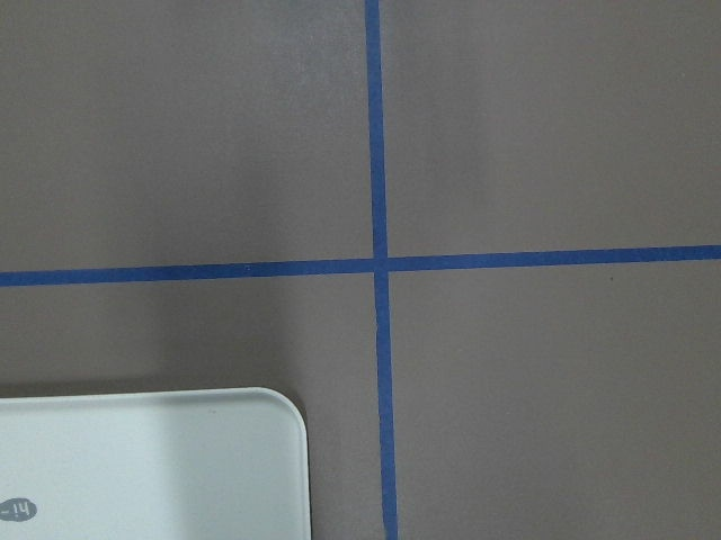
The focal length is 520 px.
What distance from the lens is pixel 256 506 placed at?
0.360 meters

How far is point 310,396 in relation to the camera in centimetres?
36.5

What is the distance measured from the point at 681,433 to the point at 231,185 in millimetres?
365

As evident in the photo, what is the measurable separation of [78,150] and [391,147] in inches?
8.65

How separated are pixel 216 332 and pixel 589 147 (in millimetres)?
294

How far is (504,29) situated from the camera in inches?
14.53

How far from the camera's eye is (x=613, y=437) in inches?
14.50

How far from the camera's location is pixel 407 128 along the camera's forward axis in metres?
0.367

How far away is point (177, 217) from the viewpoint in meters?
0.364

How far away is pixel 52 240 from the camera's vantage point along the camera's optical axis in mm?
363

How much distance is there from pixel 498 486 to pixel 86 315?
0.313m

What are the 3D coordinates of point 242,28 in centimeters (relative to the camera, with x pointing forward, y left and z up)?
(36.6, 8.3, 16.9)

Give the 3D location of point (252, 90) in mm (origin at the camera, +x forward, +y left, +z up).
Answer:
(366, 76, 125)

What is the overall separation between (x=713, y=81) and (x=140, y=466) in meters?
0.488

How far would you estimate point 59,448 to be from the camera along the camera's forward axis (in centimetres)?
35.8

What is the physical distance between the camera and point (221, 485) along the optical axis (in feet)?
1.180

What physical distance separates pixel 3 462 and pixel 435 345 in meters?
0.310

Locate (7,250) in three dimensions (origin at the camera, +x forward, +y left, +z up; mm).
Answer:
(362, 247, 13)
